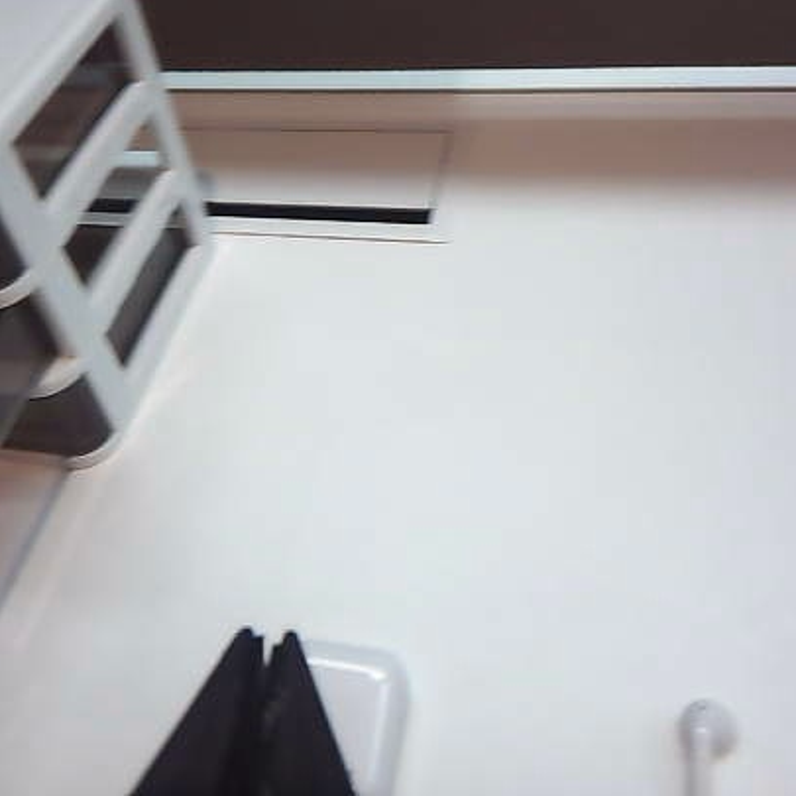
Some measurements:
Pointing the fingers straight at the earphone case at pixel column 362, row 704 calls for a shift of 9 millimetres to the right and 192 millimetres down.
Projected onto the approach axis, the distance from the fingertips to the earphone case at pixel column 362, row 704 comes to 132 millimetres.
